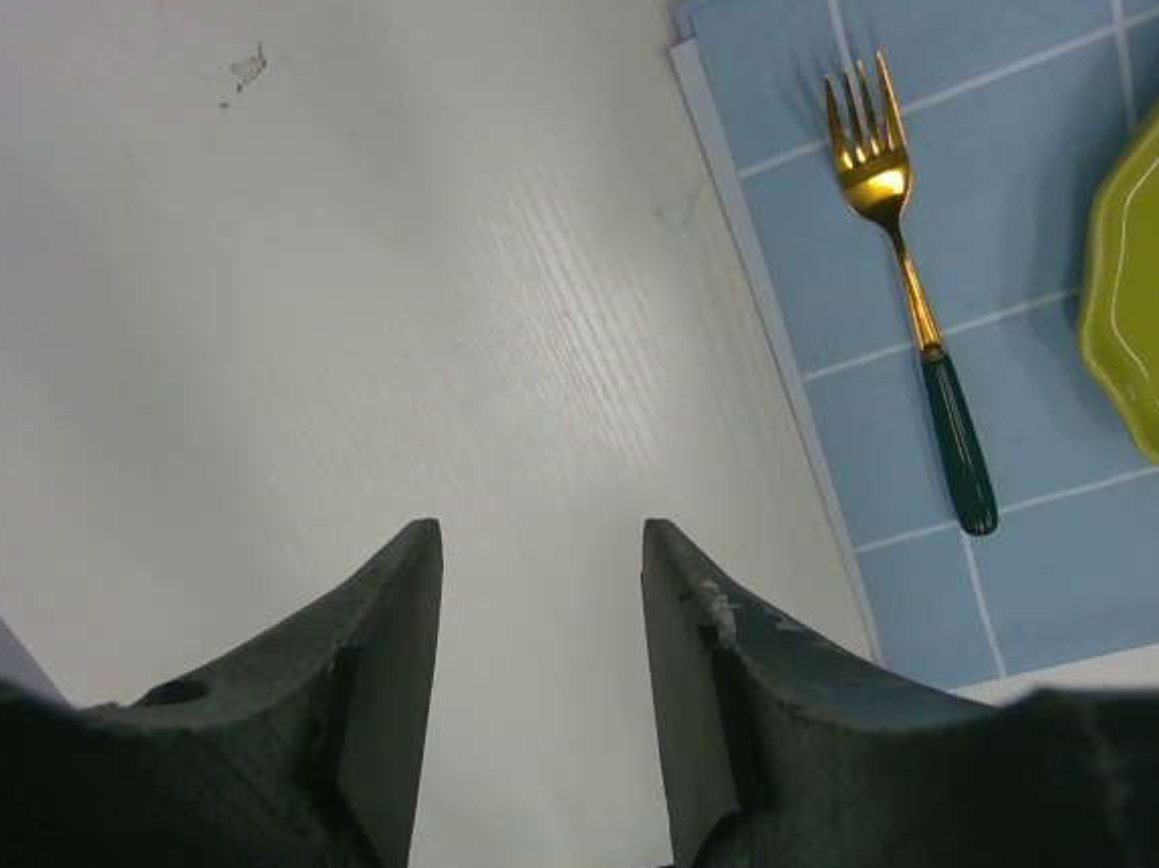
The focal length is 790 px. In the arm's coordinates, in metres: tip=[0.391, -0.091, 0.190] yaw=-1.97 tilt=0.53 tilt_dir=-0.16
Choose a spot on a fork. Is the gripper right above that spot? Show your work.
Fork: at (871, 158)
Spot straight below the gripper: (603, 320)
Error right in the picture ~ 0.093 m
Error up in the picture ~ 0.061 m
Picture right, in the arm's axes = (cos(yaw), sin(yaw)) = (cos(-1.97), sin(-1.97)) = (-0.389, -0.921)
Picture up, in the arm's axes = (-sin(yaw), cos(yaw)) = (0.921, -0.389)
Move = error right * picture right + error up * picture up = 0.093 * (-0.389, -0.921) + 0.061 * (0.921, -0.389) = (0.020, -0.109) m
New position = tip + move = (0.391, -0.091) + (0.020, -0.109) = (0.411, -0.200) m
Distance to move = sqrt(0.020**2 + (-0.109)**2) = 0.111 m
Lined up (within 0.02 m)? 0.111 >= 0.02, so no
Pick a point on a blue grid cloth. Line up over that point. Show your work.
Blue grid cloth: at (1028, 53)
Spot straight below the gripper: (603, 320)
Error right in the picture ~ 0.140 m
Error up in the picture ~ 0.094 m
Picture right, in the arm's axes = (cos(yaw), sin(yaw)) = (cos(-1.97), sin(-1.97)) = (-0.389, -0.921)
Picture up, in the arm's axes = (-sin(yaw), cos(yaw)) = (0.921, -0.389)
Move = error right * picture right + error up * picture up = 0.140 * (-0.389, -0.921) + 0.094 * (0.921, -0.389) = (0.032, -0.166) m
New position = tip + move = (0.391, -0.091) + (0.032, -0.166) = (0.423, -0.257) m
Distance to move = sqrt(0.032**2 + (-0.166)**2) = 0.169 m
Lined up already (within 0.02 m)? 0.169 >= 0.02, so no
